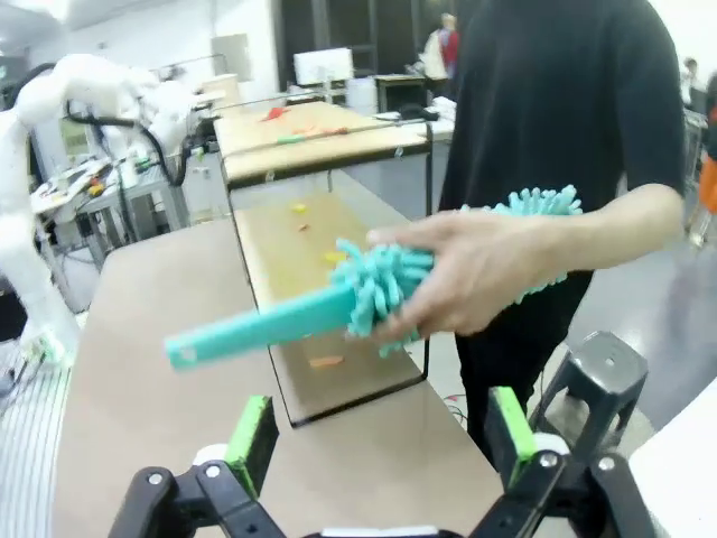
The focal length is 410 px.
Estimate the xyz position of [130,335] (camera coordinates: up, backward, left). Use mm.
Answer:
(-115, -716, 450)

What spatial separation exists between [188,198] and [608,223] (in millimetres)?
3381

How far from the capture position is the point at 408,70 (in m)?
5.727

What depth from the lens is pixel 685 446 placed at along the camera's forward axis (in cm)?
39.3

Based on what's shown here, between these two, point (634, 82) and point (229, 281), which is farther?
point (229, 281)

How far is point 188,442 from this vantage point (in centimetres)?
50.4

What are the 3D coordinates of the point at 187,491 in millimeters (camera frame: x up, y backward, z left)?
(-56, -90, 45)

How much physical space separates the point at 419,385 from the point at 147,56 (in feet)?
20.725

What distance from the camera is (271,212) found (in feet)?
2.389

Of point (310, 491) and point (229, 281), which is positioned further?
point (229, 281)

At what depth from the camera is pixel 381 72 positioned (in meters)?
5.542

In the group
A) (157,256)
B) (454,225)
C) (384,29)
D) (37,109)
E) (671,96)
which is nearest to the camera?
(454,225)

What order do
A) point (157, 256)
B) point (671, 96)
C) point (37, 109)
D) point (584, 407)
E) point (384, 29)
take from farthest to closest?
point (384, 29)
point (584, 407)
point (157, 256)
point (37, 109)
point (671, 96)

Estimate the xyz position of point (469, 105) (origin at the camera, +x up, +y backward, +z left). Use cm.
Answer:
(27.8, -59.7, -18.4)

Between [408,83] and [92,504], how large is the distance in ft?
21.992

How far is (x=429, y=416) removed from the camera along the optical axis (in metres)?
0.516

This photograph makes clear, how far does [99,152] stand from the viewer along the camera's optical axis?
2684mm

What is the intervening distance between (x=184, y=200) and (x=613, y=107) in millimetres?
3029

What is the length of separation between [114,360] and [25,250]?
37.9 centimetres

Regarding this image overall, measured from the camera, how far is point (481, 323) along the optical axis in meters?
0.323

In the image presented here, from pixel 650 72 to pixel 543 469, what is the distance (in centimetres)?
49.1

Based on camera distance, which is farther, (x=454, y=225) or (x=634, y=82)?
(x=634, y=82)

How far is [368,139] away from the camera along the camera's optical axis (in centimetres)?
40.0
